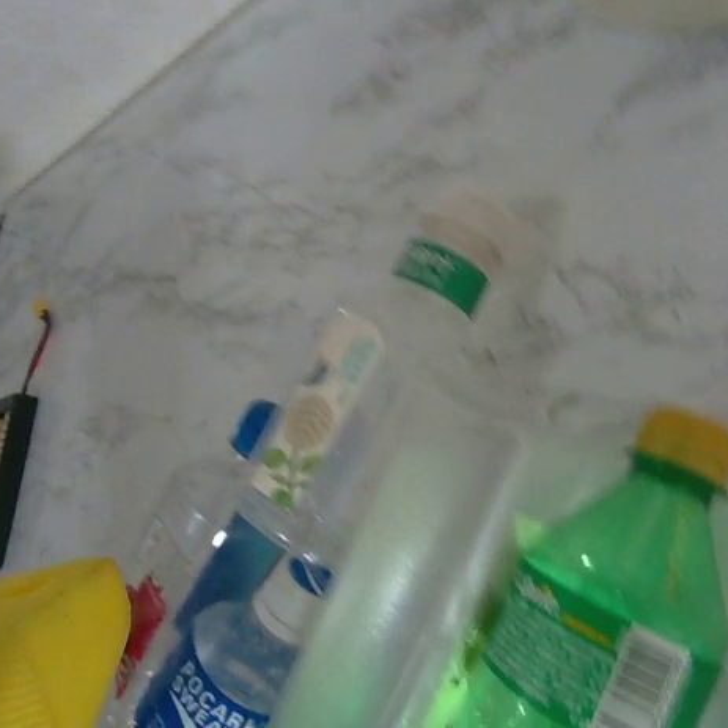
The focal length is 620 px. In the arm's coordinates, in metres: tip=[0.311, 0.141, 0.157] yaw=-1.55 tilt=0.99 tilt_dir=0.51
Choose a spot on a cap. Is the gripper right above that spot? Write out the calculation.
Cap: pixel (684, 437)
Spot straight below the gripper: (634, 604)
Error right in the picture ≈ 0.014 m
Error up in the picture ≈ 0.046 m
Picture right, in the arm's axes = (cos(yaw), sin(yaw)) = (cos(-1.55), sin(-1.55)) = (0.021, -1.000)
Picture up, in the arm's axes = (-sin(yaw), cos(yaw)) = (1.000, 0.021)
Move = error right · picture right + error up · picture up = 0.014 · (0.021, -1.000) + 0.046 · (1.000, 0.021) = (0.046, -0.013) m
Target = tip + move = (0.311, 0.141) + (0.046, -0.013) = (0.357, 0.128) m
Length of the move = √(0.046² + (-0.013)²) = 0.048 m
Lined up (within 0.02 m)? 0.048 ≥ 0.02, so no
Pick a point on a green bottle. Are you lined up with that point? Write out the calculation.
Green bottle: pixel (607, 637)
Spot straight below the gripper: (634, 604)
Error right in the picture ≈ -0.007 m
Error up in the picture ≈ -0.008 m
Picture right, in the arm's axes = (cos(yaw), sin(yaw)) = (cos(-1.55), sin(-1.55)) = (0.021, -1.000)
Picture up, in the arm's axes = (-sin(yaw), cos(yaw)) = (1.000, 0.021)
Move = error right · picture right + error up · picture up = -0.007 · (0.021, -1.000) + (-0.008) · (1.000, 0.021) = (-0.008, 0.007) m
Target = tip + move = (0.311, 0.141) + (-0.008, 0.007) = (0.303, 0.148) m
Length of the move = √((-0.008)² + 0.007²) = 0.011 m
Lined up (within 0.02 m)? 0.011 < 0.02, so yes
